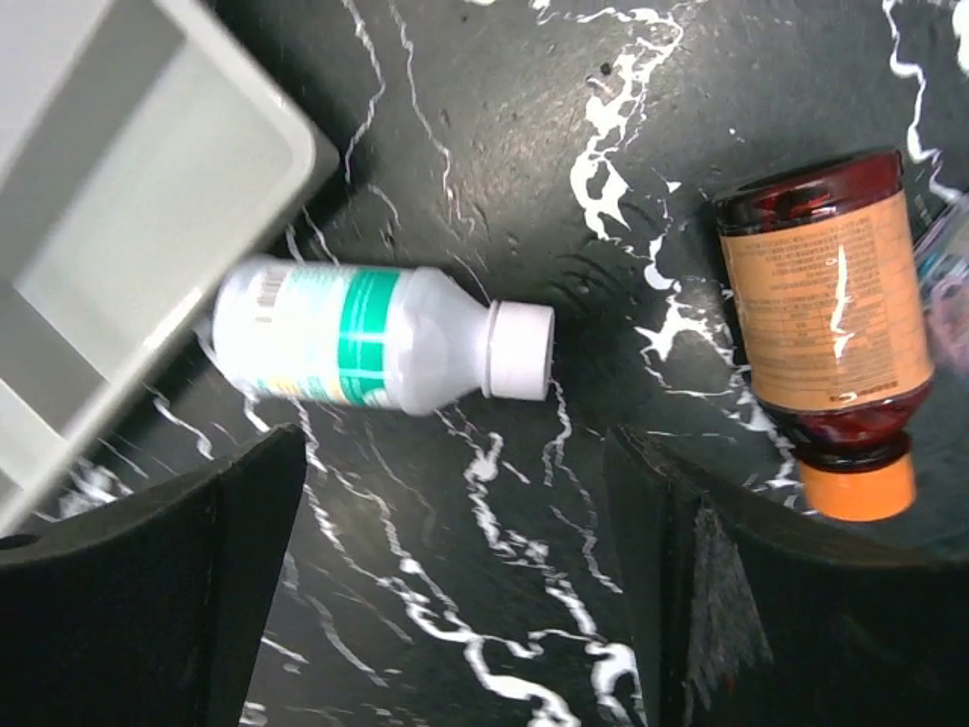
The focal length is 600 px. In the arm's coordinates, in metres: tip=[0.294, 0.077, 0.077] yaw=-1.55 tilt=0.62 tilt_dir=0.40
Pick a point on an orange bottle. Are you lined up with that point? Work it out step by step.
Orange bottle: at (815, 238)
Where the gripper would land if lowered straight down: (481, 395)
Error right in the picture ≈ 0.083 m
Error up in the picture ≈ 0.049 m
Picture right, in the arm's axes = (cos(yaw), sin(yaw)) = (cos(-1.55), sin(-1.55)) = (0.021, -1.000)
Picture up, in the arm's axes = (-sin(yaw), cos(yaw)) = (1.000, 0.021)
Move = error right * picture right + error up * picture up = 0.083 * (0.021, -1.000) + 0.049 * (1.000, 0.021) = (0.051, -0.082) m
Target = tip + move = (0.294, 0.077) + (0.051, -0.082) = (0.345, -0.005) m
Length of the move = sqrt(0.051^2 + (-0.082)^2) = 0.097 m
Lined up (within 0.02 m)? 0.097 >= 0.02, so no
